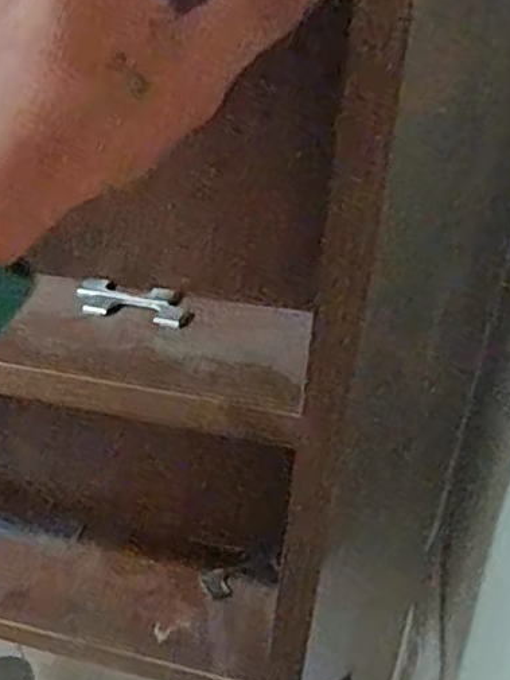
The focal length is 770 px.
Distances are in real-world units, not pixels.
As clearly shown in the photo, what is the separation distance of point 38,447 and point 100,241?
0.675 feet

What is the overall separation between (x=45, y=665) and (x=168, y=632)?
31.3 cm

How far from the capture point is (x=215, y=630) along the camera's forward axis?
50.9cm

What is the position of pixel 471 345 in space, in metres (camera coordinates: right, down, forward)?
(0.139, 0.005, 0.512)

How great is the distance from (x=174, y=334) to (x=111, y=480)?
211mm

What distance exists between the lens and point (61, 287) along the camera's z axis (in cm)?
50.1

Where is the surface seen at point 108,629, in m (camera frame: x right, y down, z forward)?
(-0.100, 0.198, 0.504)

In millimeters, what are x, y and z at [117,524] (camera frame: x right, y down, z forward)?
(-110, 148, 597)

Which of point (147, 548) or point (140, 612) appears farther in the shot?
point (147, 548)

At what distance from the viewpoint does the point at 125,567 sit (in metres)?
0.566

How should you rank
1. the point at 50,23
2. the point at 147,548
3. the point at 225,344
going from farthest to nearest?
1. the point at 147,548
2. the point at 225,344
3. the point at 50,23

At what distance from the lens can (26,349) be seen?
42.6 centimetres

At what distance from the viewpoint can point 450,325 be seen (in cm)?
51.2

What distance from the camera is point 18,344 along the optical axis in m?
0.428

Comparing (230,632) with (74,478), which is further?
(74,478)

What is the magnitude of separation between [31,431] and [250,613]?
0.238 m

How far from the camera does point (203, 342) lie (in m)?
0.451

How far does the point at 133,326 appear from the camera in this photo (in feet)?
1.514

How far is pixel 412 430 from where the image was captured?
53.2cm

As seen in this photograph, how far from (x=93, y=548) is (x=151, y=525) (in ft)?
0.160

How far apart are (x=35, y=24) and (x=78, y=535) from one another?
0.434 m

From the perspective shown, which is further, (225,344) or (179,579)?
(179,579)

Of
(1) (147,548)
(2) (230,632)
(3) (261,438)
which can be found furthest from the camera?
(1) (147,548)
